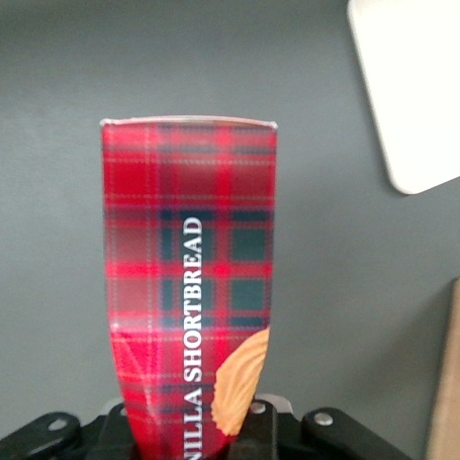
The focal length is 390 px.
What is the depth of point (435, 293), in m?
0.56
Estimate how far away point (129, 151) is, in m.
0.08
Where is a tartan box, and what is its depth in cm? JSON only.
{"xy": [174, 171], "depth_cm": 8.2}
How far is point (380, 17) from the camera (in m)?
0.46
